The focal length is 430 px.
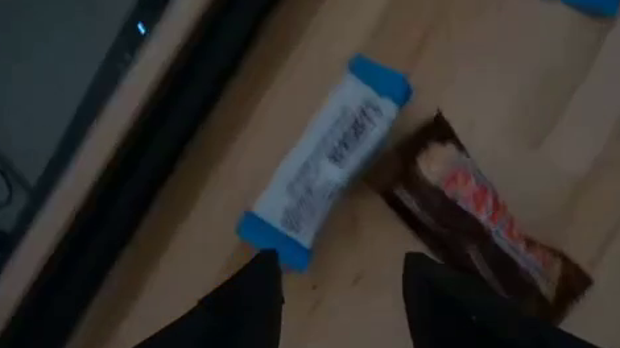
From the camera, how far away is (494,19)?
0.631 feet

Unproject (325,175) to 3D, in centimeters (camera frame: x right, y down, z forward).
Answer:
(0.6, 0.1, 17.6)

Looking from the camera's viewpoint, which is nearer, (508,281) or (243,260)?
(508,281)

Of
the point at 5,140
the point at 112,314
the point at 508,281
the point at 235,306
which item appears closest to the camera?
the point at 235,306

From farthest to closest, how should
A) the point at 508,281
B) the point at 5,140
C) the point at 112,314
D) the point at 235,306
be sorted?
the point at 5,140 → the point at 112,314 → the point at 508,281 → the point at 235,306

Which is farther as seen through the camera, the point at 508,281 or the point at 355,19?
the point at 355,19

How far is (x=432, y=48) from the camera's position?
0.192 meters

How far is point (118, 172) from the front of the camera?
0.180 meters

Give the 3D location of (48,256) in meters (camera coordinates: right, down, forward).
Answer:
(-0.110, 0.035, 0.176)

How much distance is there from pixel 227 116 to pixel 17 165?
1.125 meters

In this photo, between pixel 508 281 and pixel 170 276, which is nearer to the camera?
pixel 508 281

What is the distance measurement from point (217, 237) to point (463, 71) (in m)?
0.131

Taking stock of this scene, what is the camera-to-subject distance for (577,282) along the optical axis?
0.541 ft

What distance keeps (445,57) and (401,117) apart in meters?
0.033

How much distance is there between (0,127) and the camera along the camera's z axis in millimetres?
1081

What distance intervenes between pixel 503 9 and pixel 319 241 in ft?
0.430

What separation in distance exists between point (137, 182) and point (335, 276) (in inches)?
3.71

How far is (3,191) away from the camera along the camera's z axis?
1.065 m

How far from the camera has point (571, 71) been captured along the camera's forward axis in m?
0.190

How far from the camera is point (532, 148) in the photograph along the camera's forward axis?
0.187m

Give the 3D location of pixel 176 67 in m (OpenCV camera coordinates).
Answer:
(-0.056, -0.044, 0.182)

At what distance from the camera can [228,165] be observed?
7.45 inches

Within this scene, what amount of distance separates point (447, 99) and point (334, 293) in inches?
3.89
